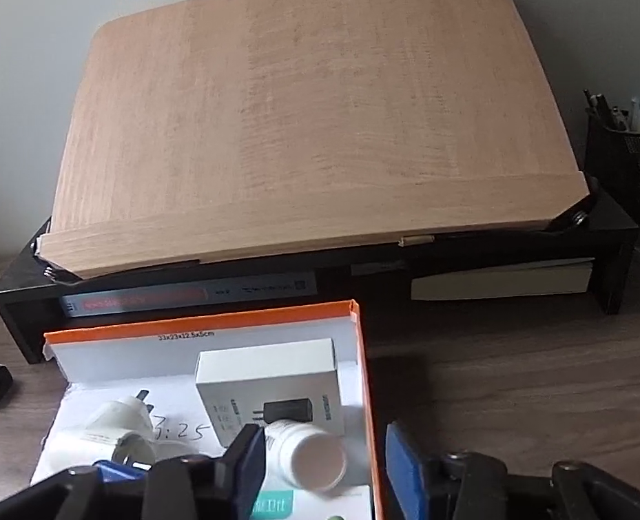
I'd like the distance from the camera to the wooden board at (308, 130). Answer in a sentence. It's 0.358 m away.
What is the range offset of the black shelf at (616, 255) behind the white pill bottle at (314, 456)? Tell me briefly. 0.104 m.
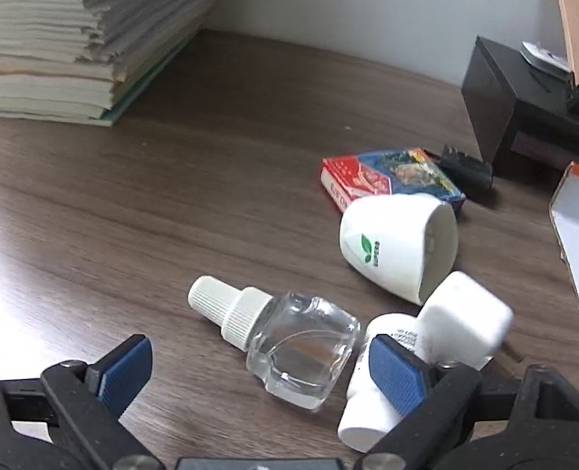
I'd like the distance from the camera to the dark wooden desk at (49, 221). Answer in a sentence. It's 0.233 m away.
